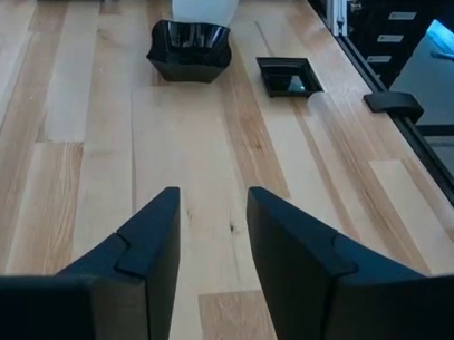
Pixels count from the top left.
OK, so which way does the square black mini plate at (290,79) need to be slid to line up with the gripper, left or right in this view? Left.
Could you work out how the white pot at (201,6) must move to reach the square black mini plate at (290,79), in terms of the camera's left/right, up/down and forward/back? Right: 0.100 m, down: 0.091 m, back: 0.019 m.
